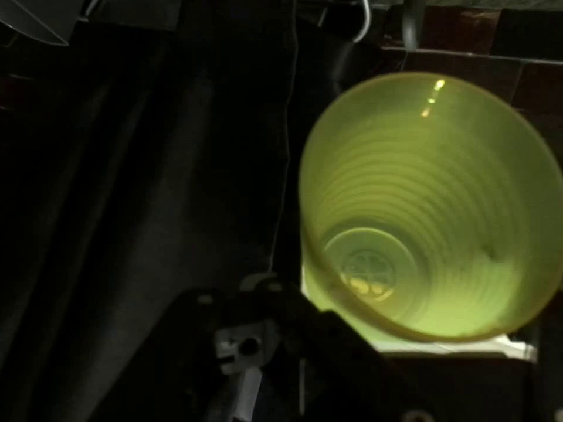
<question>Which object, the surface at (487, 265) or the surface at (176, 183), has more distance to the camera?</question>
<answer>surface at (176, 183)</answer>
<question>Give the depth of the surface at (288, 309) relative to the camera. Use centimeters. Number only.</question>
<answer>10.9</answer>
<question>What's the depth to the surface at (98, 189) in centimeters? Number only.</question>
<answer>38.0</answer>
